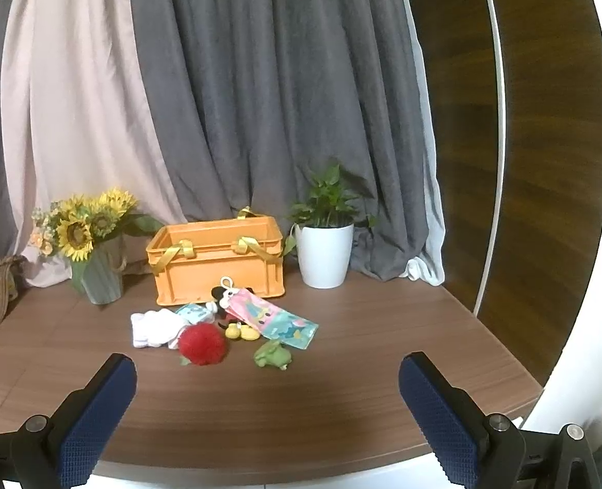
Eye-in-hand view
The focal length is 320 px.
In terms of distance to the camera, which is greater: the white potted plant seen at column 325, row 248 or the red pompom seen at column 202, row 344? The white potted plant.
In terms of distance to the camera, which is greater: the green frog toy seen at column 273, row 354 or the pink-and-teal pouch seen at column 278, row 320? The pink-and-teal pouch.
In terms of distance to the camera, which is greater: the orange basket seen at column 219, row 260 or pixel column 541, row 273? The orange basket seen at column 219, row 260.
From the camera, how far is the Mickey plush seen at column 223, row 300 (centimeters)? Roughly 61.7 cm.
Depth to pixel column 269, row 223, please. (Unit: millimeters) Roughly 793 mm.
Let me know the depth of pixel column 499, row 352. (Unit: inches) Roughly 19.6 in.
